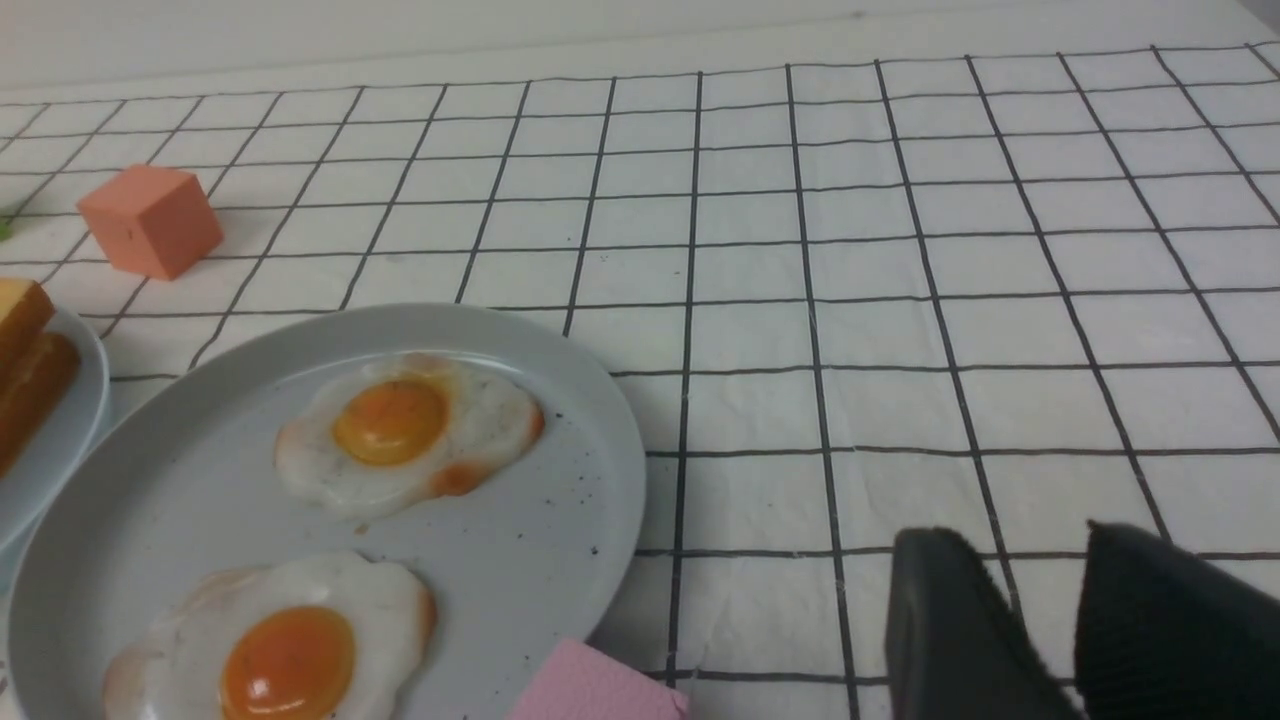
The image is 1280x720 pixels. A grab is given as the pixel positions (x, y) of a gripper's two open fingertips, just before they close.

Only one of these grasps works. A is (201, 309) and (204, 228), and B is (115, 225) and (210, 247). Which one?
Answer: B

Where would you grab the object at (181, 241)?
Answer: [[122, 295], [211, 189]]

